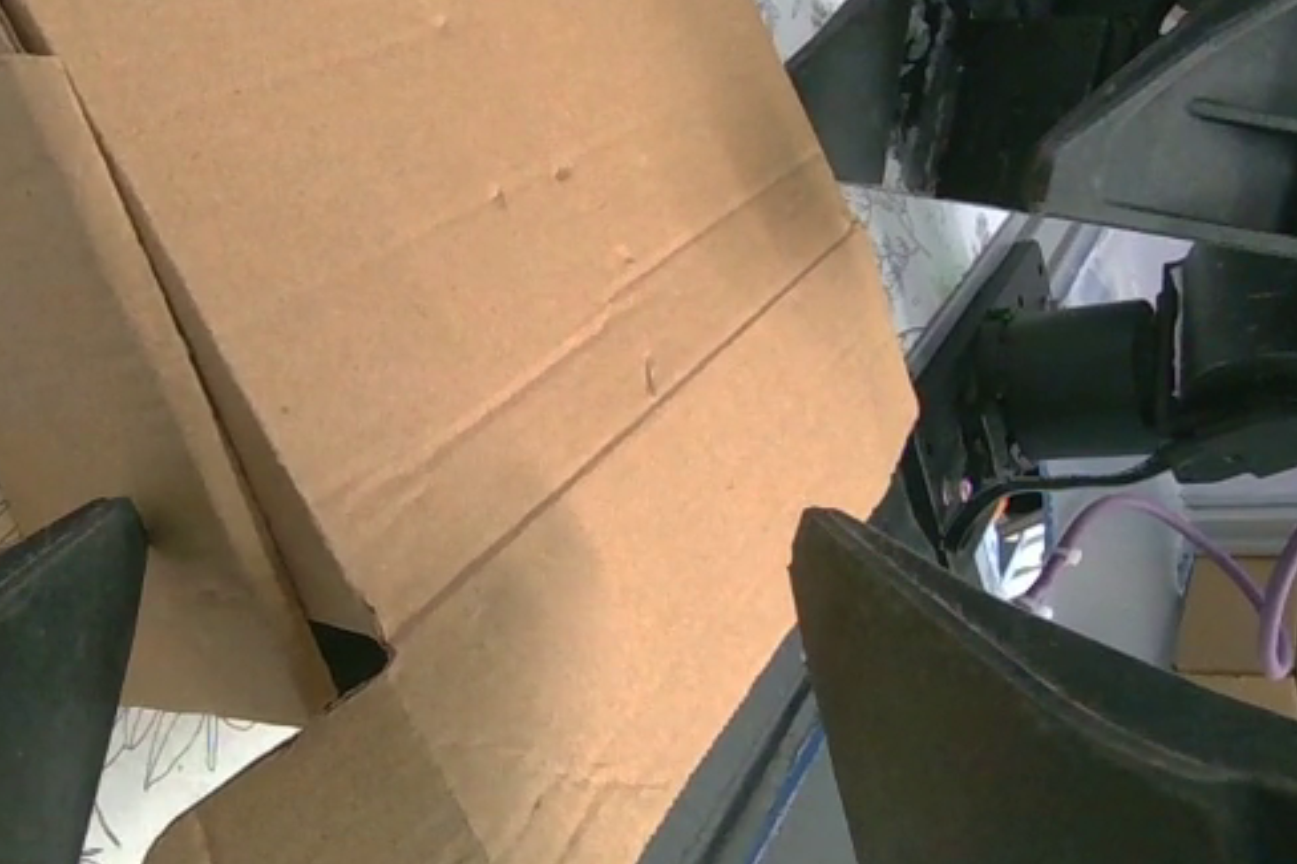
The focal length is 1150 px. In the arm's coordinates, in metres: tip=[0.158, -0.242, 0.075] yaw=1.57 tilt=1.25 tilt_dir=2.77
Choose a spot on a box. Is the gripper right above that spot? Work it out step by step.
Box: pixel (370, 224)
Spot straight below the gripper: (453, 527)
Offset right in the image ≈ -0.010 m
Offset up in the image ≈ 0.041 m
Image right, in the arm's axes = (cos(yaw), sin(yaw)) = (cos(1.57), sin(1.57)) = (0.001, 1.000)
Image up, in the arm's axes = (-sin(yaw), cos(yaw)) = (-1.000, 0.001)
Move = offset right × image right + offset up × image up = -0.010 × (0.001, 1.000) + 0.041 × (-1.000, 0.001) = (-0.041, -0.010) m
Goal = tip + move = (0.158, -0.242) + (-0.041, -0.010) = (0.117, -0.252) m
Distance to move = √((-0.041)² + (-0.010)²) = 0.042 m
Lined up (within 0.02 m)? 0.042 ≥ 0.02, so no
